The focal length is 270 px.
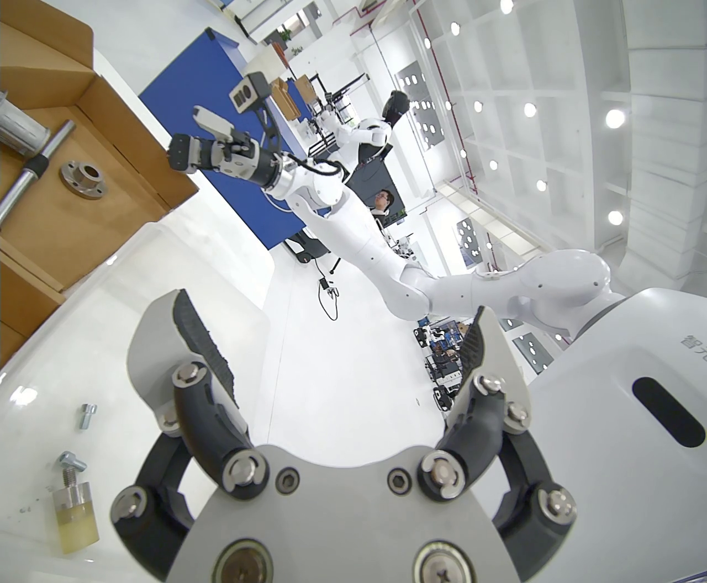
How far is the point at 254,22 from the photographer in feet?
15.144

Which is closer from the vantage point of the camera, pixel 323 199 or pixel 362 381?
pixel 323 199

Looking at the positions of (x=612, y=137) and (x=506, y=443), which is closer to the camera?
(x=506, y=443)

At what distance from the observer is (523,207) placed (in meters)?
5.309

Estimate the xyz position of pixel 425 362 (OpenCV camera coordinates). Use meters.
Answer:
(1.603, 1.258, 5.158)

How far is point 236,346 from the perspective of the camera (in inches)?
17.09

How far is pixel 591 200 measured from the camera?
4.064m

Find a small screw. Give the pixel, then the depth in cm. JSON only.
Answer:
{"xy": [87, 414], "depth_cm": 22.4}

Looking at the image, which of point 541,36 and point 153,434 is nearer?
point 153,434

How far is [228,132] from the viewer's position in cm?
34.1

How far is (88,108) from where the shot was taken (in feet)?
1.216

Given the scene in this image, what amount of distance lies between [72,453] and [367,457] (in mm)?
2261

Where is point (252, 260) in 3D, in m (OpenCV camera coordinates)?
(-0.218, -0.089, 0.635)

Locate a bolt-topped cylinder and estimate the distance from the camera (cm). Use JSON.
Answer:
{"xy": [71, 511], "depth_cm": 17.2}

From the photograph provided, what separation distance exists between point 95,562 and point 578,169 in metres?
5.964

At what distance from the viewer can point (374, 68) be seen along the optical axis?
5.451m

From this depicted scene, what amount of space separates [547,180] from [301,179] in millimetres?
5935

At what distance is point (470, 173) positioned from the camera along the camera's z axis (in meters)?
6.056

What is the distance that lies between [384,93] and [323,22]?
1817 mm
